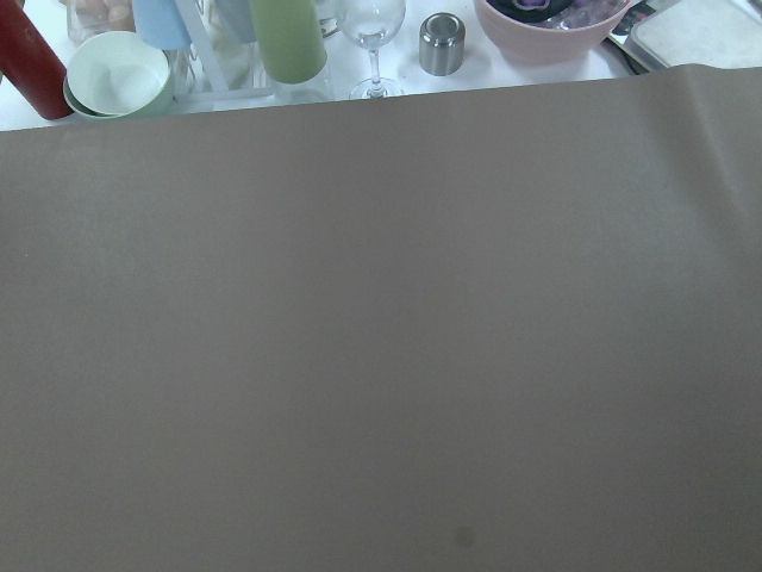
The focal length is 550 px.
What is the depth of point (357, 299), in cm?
49.4
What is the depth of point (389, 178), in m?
0.542
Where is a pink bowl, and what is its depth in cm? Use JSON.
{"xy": [536, 44], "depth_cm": 61.2}
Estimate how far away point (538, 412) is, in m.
0.445
